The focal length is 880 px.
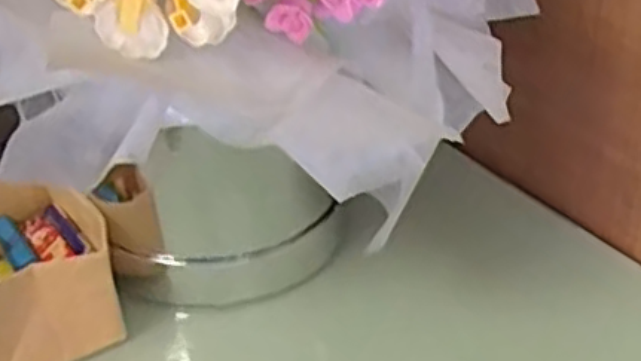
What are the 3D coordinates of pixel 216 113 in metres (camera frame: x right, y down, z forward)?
(-0.046, -0.030, 0.398)

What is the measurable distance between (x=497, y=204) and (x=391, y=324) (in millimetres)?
120

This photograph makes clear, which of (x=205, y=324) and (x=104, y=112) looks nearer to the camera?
(x=104, y=112)

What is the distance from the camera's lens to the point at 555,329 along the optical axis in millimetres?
708

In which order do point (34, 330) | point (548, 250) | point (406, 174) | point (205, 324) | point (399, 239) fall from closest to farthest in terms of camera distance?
point (406, 174) → point (34, 330) → point (205, 324) → point (399, 239) → point (548, 250)

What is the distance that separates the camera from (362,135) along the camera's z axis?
0.412 meters

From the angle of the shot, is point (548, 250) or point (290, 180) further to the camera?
point (548, 250)

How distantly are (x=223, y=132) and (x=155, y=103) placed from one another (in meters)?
0.059

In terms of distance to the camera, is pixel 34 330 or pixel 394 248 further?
pixel 394 248

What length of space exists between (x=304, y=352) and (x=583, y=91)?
0.846ft

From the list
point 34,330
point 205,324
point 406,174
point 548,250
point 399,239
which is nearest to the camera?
point 406,174

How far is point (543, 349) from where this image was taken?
0.706m

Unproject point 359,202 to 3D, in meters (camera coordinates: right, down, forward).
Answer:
(0.026, 0.015, 0.580)

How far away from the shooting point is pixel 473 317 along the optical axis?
671mm

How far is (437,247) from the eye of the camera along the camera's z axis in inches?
24.95

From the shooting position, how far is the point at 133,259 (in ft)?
1.851

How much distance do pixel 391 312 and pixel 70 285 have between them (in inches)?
9.22

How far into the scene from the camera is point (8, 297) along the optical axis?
18.93 inches

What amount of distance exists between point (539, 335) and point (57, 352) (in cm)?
38.2

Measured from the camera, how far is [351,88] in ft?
1.296

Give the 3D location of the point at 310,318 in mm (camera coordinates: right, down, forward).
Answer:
(-7, 93, 588)

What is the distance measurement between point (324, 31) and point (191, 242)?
21.0 cm

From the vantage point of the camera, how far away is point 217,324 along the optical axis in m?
0.554
